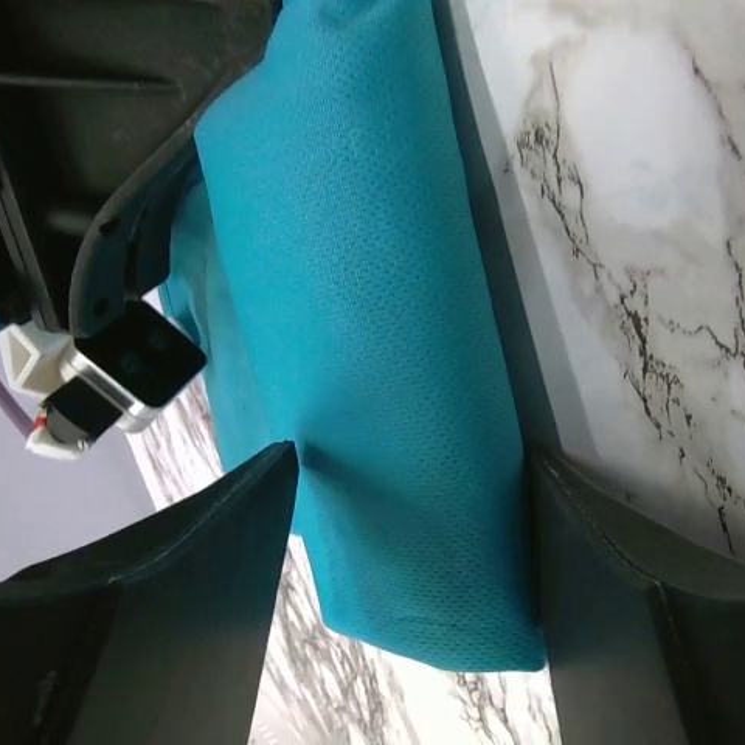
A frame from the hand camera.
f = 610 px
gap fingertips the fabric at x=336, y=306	4.1cm
